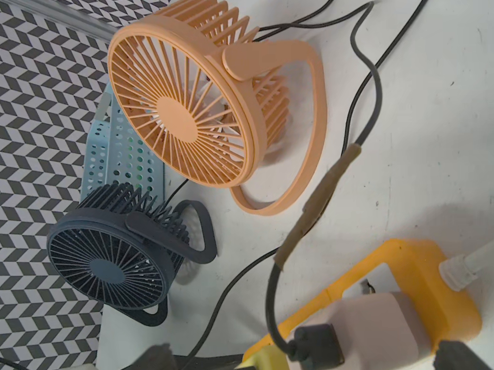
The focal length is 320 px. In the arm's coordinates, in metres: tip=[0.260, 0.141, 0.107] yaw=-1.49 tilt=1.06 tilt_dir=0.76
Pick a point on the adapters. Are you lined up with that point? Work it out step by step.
Adapters: pixel (377, 319)
Spot straight below the gripper: (336, 337)
Offset right in the image: about 0.005 m
Offset up in the image: about 0.005 m
Image right, in the arm's axes = (cos(yaw), sin(yaw)) = (cos(-1.49), sin(-1.49)) = (0.081, -0.997)
Image up, in the arm's axes = (-sin(yaw), cos(yaw)) = (0.997, 0.081)
Move = offset right * image right + offset up * image up = 0.005 * (0.081, -0.997) + 0.005 * (0.997, 0.081) = (0.005, -0.005) m
Goal = tip + move = (0.260, 0.141) + (0.005, -0.005) = (0.265, 0.136) m
Distance to move = sqrt(0.005^2 + (-0.005)^2) = 0.007 m
Lined up (within 0.02 m)? 0.007 < 0.02, so yes
